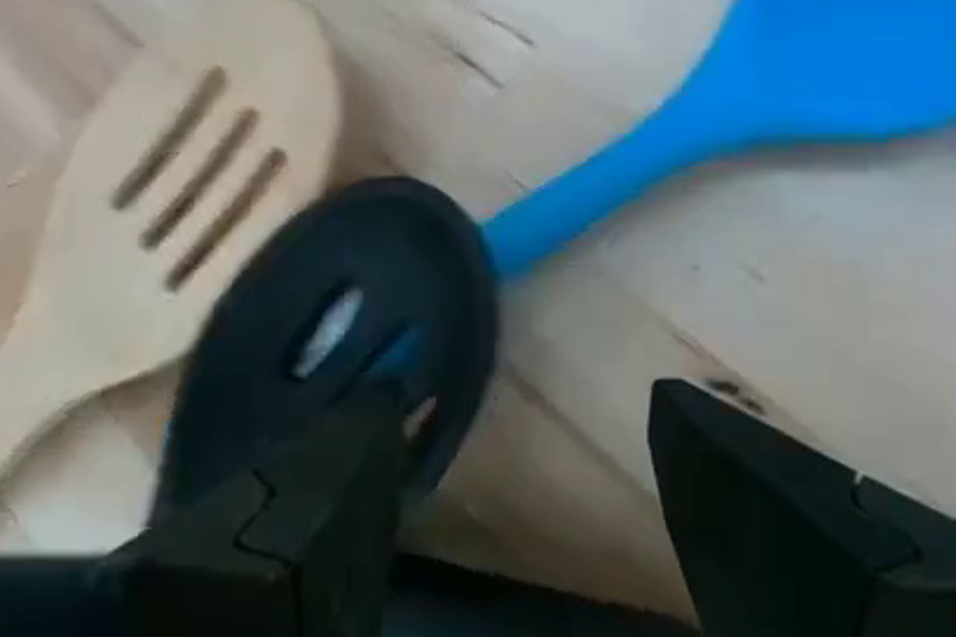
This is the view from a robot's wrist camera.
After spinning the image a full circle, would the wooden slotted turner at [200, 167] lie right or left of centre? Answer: left
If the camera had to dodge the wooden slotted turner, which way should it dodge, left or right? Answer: right
